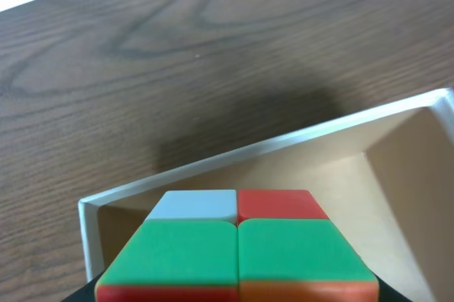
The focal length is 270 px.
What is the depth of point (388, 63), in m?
0.25
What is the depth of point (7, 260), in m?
0.22
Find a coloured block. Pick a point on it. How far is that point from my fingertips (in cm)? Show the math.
Where the fingertips would meet: pixel (232, 248), depth ≈ 9.5 cm
Coloured block: pixel (196, 205), depth ≈ 9.0 cm
Forward = object depth - fingertip depth = 9.0 - 9.5 = -0.5 cm
Right of the fingertips ≈ -1.2 cm
Down from the fingertips ≈ -1.6 cm
Straight-line distance = √(forward² + right² + down²) = √((-0.5)² + (-1.2)² + (-1.6)²) = 2.1 cm
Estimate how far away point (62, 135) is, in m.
0.25
